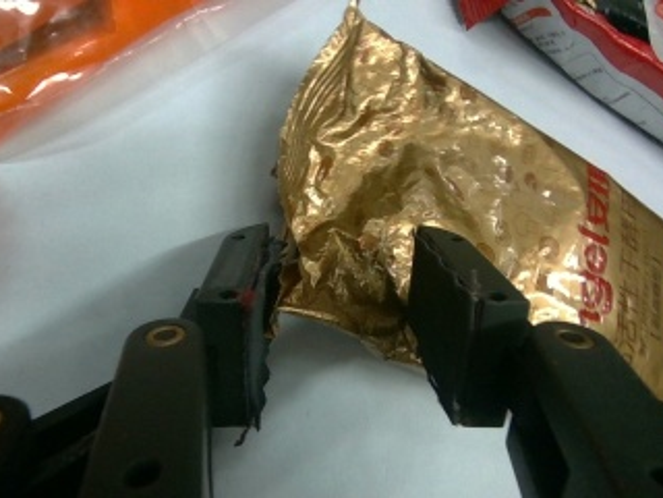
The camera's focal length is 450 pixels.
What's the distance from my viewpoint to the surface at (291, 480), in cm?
Maybe 9.7 cm.
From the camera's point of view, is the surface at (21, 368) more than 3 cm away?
yep
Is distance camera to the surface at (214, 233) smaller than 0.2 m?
yep
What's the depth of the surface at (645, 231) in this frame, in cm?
The camera is 13.9 cm from the surface at (645, 231).
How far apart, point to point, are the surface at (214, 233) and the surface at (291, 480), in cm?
roughly 5.9 cm
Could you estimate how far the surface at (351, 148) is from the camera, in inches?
4.3 in, roughly.
